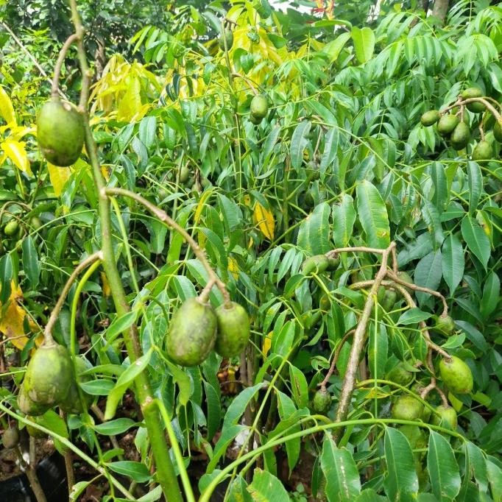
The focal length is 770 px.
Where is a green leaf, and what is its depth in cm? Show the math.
Pixel: (399, 467)
Edge pixels: (394, 428), (404, 501)
Span in pixels = sqrt((404 - 394)^2 + (501 - 428)^2) = 74 px
Real span ≈ 7.6 cm
Distance = focal length * real span / span in pixels = 770 * 7.6 / 74 = 79.1 cm
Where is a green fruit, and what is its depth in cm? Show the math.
Pixel: (191, 333)
Edge pixels: (182, 365), (200, 302)
Span in pixels = sqrt((200 - 182)^2 + (365 - 302)^2) = 66 px
Real span ≈ 5.9 cm
Distance = focal length * real span / span in pixels = 770 * 5.9 / 66 = 68.8 cm
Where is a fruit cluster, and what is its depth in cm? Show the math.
Pixel: (51, 381)
Edge pixels: (37, 416), (63, 347)
Span in pixels = sqrt((63 - 37)^2 + (416 - 347)^2) = 74 px
Real span ≈ 6.7 cm
Distance = focal length * real span / span in pixels = 770 * 6.7 / 74 = 69.7 cm
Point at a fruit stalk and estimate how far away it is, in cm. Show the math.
Pixel: (178, 230)
Edge pixels: (107, 187), (230, 299)
Span in pixels = sqrt((230 - 107)^2 + (299 - 187)^2) = 166 px
Real span ≈ 14.5 cm
Distance = focal length * real span / span in pixels = 770 * 14.5 / 166 = 67.3 cm
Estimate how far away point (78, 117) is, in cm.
69.7
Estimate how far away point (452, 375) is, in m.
0.922
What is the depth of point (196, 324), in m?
0.679
